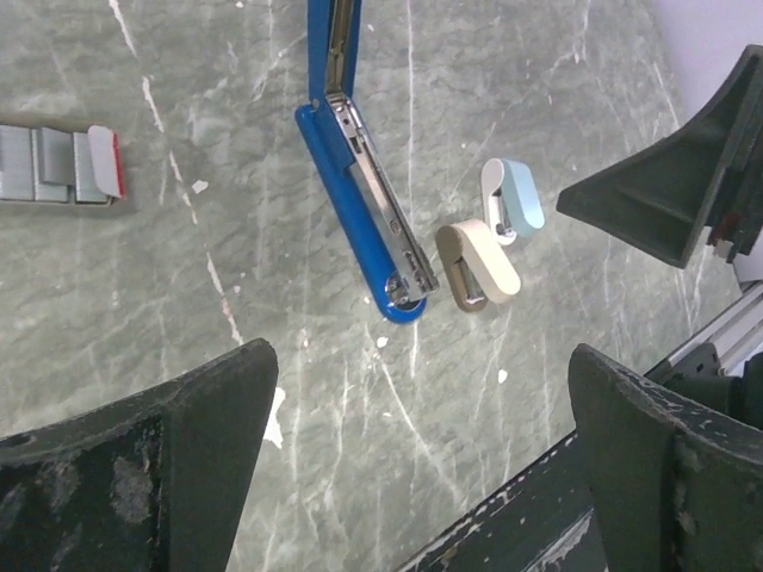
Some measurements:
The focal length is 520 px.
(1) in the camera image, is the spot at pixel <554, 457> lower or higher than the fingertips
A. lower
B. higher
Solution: A.
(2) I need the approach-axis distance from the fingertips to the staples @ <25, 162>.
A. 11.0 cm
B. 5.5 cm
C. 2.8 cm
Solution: A.
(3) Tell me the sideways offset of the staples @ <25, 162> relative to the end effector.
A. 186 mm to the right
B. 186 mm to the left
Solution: B.
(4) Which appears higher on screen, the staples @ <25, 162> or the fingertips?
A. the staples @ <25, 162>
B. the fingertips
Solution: A.
